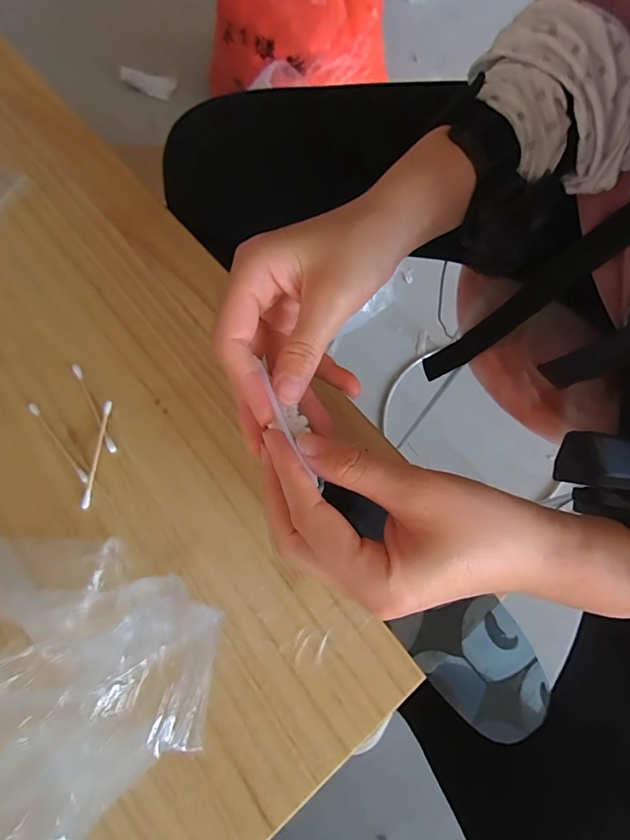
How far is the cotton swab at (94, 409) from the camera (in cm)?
29.1
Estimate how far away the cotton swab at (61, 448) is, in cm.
28.4
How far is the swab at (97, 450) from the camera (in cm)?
28.0
